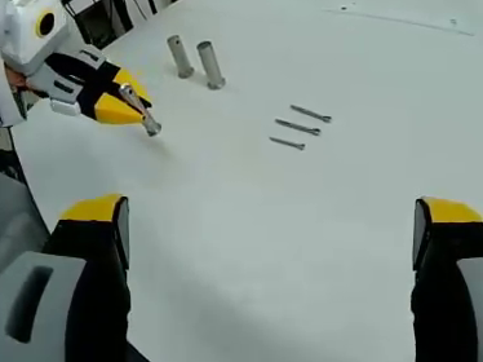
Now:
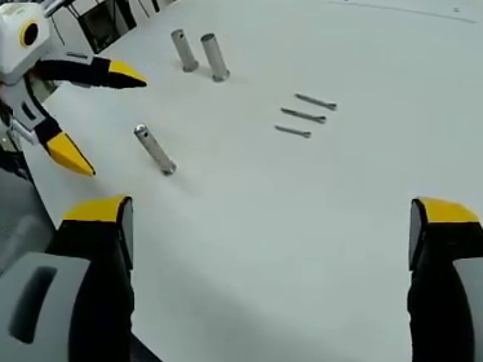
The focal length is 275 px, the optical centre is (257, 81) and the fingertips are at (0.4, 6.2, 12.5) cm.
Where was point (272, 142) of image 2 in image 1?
[267, 153]
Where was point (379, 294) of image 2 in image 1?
[377, 300]
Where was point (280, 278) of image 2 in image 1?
[275, 286]
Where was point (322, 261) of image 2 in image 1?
[317, 270]
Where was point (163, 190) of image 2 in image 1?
[158, 195]
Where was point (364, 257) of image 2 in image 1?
[361, 266]
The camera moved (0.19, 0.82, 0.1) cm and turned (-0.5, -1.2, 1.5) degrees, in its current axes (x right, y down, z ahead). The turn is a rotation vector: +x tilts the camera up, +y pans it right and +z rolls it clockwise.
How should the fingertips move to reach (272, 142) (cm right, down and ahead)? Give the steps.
Same point in image 1: (267, 153)
Lens distortion: small
Without the rotation = (267, 153) rotated by (0.5, 1.2, -1.5) degrees = (275, 150)
Shift in y = 150 − 142 = 8 px, too small to triangulate
Estimated depth ≈ 26.9 cm
Right of the camera ≈ 1.5 cm
Down from the camera ≈ 6.2 cm
From the fingertips = (right, down, depth) − fingertips = (1.5, 6.2, 26.9) − (0.4, 6.2, 12.5) = (1.1, 0.0, 14.4) cm
If I closed now, would that point be between the fingertips? no
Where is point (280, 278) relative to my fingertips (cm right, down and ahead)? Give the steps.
Same point in image 1: (275, 286)
Lens distortion: too large to triangulate
Estimated depth ≈ 16.0 cm
Right of the camera ≈ 1.7 cm
Down from the camera ≈ 14.2 cm
From the fingertips = (right, down, depth) − fingertips = (1.7, 14.2, 16.0) − (0.4, 6.2, 12.5) = (1.3, 8.0, 3.5) cm
If I closed now, would that point be between the fingertips? no
